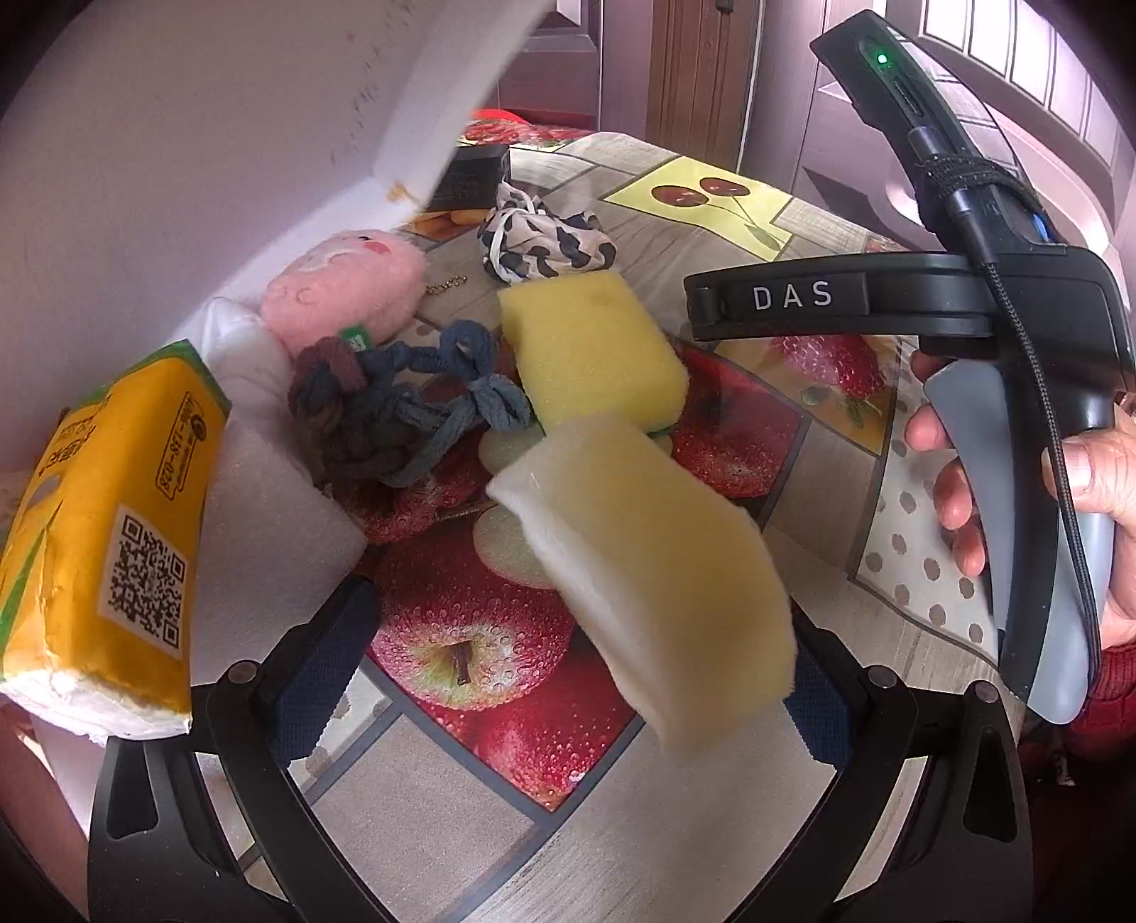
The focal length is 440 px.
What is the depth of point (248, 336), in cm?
10.9
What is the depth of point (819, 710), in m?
0.064
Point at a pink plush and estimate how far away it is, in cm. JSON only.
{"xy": [361, 277], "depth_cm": 13.6}
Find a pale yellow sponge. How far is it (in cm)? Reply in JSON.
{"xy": [589, 347], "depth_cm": 12.1}
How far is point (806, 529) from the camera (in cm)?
12.1
